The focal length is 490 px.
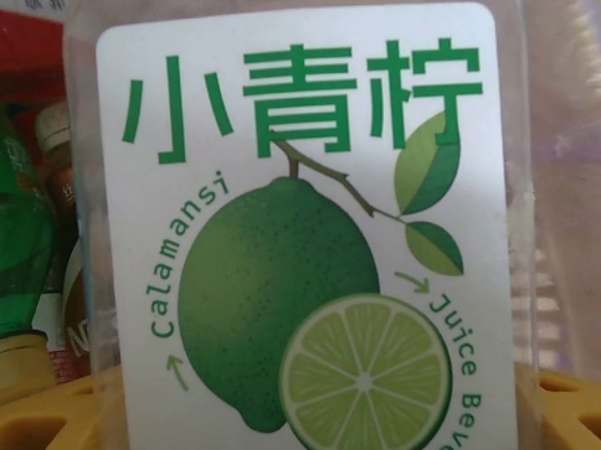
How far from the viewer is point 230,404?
61 mm

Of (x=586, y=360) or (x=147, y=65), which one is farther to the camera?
(x=586, y=360)

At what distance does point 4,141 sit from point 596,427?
0.196 meters

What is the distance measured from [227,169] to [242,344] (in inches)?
0.87

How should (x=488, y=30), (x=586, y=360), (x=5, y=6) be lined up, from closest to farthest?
(x=488, y=30)
(x=586, y=360)
(x=5, y=6)

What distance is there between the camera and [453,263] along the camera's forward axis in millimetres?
61

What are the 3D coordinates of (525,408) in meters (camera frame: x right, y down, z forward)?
(0.030, 0.024, 0.064)

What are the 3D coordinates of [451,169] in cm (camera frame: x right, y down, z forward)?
(1.9, -0.7, 6.0)

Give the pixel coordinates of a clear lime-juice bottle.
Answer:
[312,286]

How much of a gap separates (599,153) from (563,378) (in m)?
0.046

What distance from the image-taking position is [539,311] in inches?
4.25

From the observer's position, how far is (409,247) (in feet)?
0.199

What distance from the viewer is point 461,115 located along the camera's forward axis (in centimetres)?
6.0

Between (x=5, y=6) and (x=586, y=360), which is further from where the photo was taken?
(x=5, y=6)

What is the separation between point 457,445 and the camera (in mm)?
60

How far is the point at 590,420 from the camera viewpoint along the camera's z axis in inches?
2.69

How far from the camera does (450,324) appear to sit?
60 mm
